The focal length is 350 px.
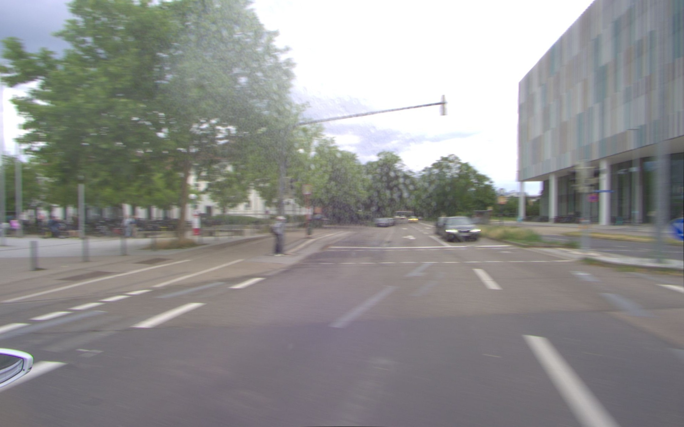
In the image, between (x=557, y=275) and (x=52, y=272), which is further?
(x=52, y=272)

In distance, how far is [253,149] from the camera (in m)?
19.3

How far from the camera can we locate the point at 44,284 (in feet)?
27.4

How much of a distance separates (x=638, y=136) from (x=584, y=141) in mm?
10881

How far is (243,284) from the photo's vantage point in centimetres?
845

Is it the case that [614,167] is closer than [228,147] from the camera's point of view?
No

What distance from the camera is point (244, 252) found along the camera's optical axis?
15.1 m

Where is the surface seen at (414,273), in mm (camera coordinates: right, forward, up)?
(1955, 9551, -1409)

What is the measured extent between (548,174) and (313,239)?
178ft

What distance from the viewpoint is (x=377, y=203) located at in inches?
2425

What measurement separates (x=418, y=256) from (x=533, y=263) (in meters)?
4.27

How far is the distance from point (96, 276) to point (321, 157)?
3164cm

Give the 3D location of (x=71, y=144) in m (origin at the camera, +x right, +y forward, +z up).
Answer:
(-9.14, 11.78, 2.45)

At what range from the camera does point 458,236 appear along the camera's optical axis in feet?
66.8

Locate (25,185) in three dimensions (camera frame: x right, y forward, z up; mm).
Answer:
(-28224, 31149, 2947)

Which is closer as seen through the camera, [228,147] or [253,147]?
[253,147]

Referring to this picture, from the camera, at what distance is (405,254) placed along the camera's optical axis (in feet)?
48.4

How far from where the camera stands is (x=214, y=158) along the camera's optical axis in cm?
1962

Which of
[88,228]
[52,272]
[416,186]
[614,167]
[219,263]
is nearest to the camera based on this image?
[52,272]

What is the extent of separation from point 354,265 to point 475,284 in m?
4.83

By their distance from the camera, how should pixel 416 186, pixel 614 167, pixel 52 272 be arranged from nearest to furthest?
pixel 52 272
pixel 614 167
pixel 416 186

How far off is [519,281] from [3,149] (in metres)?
28.3

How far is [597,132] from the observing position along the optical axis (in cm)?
4427
